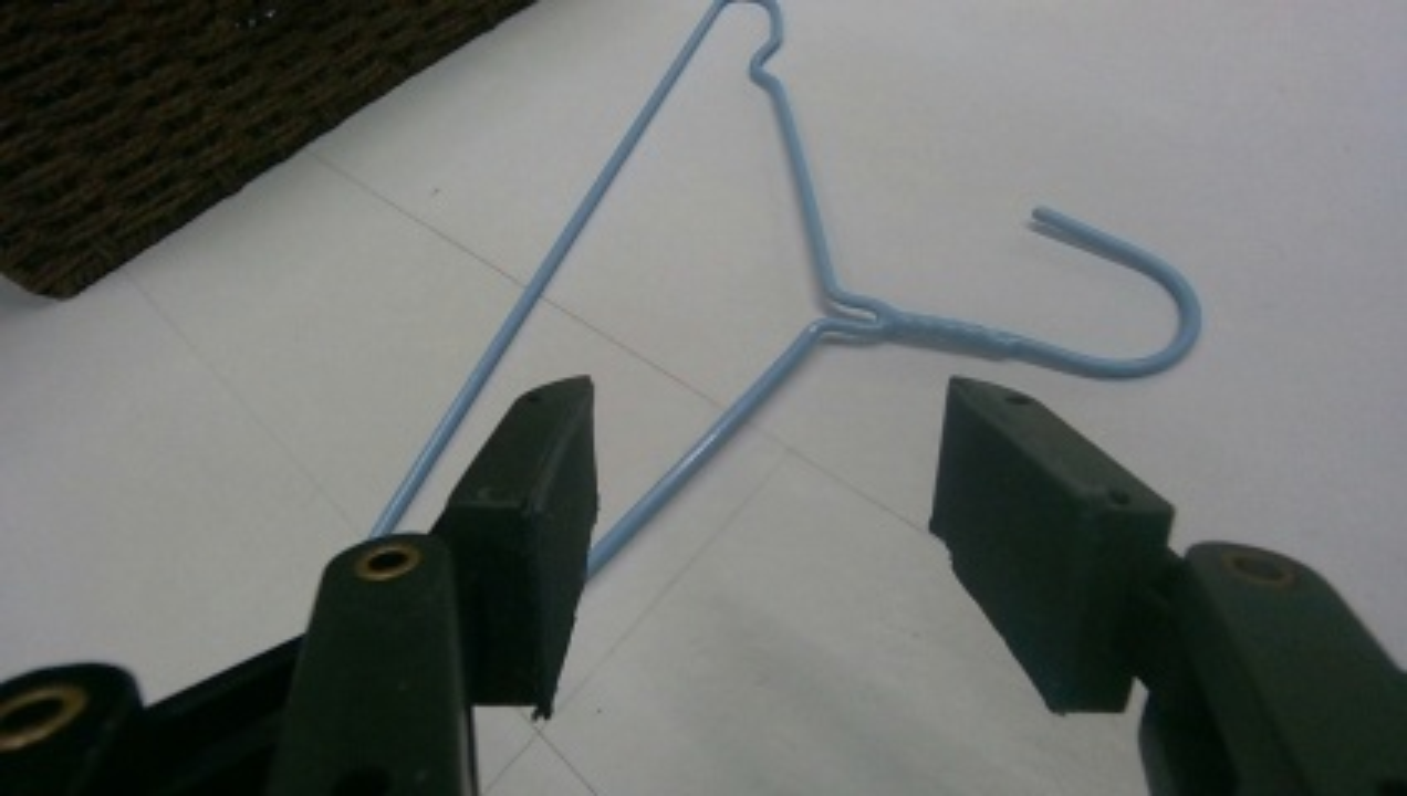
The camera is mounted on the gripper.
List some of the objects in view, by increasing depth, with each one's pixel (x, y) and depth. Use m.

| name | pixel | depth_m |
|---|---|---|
| blue clothes hanger | [854, 316] | 0.218 |
| brown wicker basket | [121, 121] | 0.282 |

